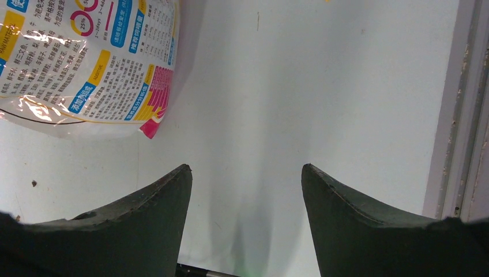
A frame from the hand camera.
To line up with the bag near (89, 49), the gripper must shift left.
The along-axis distance from the fingertips to the bag works out to 0.10 m.
